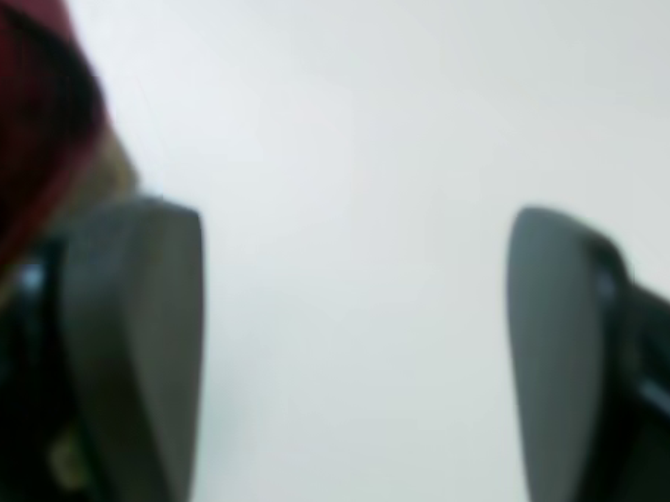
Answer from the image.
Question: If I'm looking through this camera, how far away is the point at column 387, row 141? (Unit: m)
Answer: 0.212 m.

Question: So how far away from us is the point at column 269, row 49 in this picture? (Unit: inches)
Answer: 8.6 in.

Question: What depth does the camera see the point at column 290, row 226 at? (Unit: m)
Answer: 0.201 m.

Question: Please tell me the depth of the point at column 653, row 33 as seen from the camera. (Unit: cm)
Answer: 23.0 cm.

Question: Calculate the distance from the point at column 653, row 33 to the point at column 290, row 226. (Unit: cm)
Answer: 11.8 cm.

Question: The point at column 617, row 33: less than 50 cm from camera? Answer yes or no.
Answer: Yes.

